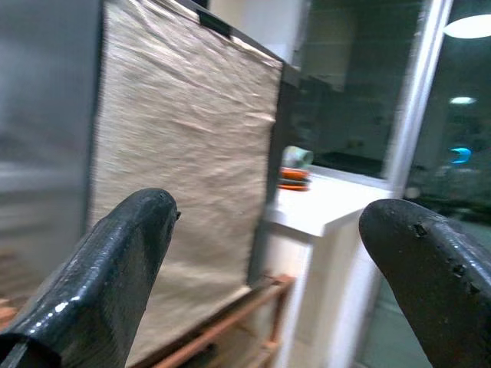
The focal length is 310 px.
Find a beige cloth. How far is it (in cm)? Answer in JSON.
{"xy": [189, 95], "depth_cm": 37.4}
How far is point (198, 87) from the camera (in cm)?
38.2
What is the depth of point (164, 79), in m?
0.342
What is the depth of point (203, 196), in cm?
42.6
